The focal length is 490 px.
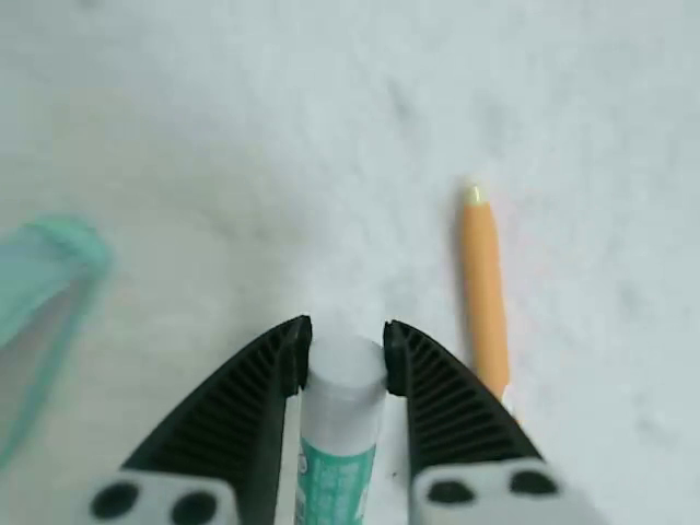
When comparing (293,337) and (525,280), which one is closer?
(293,337)

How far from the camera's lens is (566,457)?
0.19 m

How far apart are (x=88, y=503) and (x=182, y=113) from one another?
0.11m

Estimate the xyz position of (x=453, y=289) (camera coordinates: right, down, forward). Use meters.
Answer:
(0.030, 0.009, 0.165)

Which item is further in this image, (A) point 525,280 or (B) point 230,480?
(A) point 525,280

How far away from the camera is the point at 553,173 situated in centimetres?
14.9

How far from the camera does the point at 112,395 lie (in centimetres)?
18.4

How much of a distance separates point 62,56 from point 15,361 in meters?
0.11

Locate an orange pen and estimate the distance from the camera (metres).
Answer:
[483,296], 0.160 metres

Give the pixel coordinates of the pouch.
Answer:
(38,284)

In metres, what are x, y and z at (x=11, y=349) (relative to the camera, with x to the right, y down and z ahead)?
(-0.128, 0.031, 0.179)

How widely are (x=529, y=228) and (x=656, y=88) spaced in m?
0.05

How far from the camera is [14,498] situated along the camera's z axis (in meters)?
0.20

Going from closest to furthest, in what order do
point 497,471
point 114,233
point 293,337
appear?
point 497,471
point 293,337
point 114,233

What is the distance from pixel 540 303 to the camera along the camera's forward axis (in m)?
0.17

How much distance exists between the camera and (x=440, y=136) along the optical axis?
0.14 metres

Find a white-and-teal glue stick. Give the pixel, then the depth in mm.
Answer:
(341, 439), 124 mm

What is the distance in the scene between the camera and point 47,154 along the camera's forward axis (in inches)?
5.88

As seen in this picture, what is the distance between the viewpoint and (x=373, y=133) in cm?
14.5

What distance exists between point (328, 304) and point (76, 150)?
0.298ft
